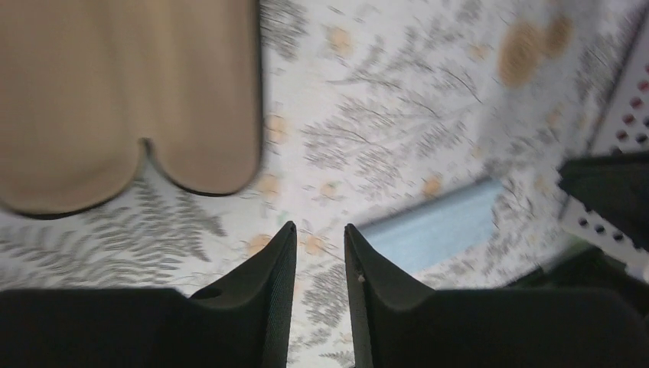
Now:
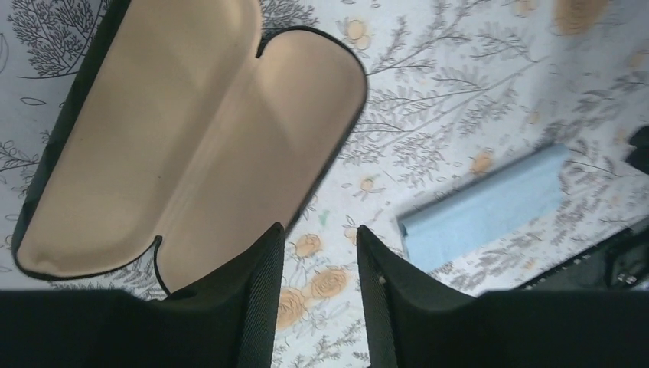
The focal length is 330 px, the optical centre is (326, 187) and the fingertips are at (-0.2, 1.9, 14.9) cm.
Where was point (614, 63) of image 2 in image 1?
[538, 117]
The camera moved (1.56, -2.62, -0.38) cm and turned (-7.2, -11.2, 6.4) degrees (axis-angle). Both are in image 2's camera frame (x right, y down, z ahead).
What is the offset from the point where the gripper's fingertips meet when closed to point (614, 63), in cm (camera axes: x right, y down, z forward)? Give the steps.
Match in image 1: (538, 117)
Lens distortion: small
Without the rotation = (538, 117) rotated by (7.2, 11.2, -6.4) degrees = (642, 23)
Shift in y = 23 - 63 = -40 px
Pixels from centre = 23 - 187 = -164 px
Depth = (focal length * move down - pixels from centre * move ahead) / shift = (330 * (-2.62) - (-164) * (-0.38)) / (-40) = (-864.6 - 62.32) / (-40) = -926.92 / (-40) = 23.2 cm
Right of the camera ≈ 20.6 cm
Down from the camera ≈ -8.8 cm
Offset = (right, down, depth) - fingertips = (20.6, -8.8, 23.2) - (-0.2, 1.9, 14.9) = (20.8, -10.7, 8.3) cm
Between the fingers? no
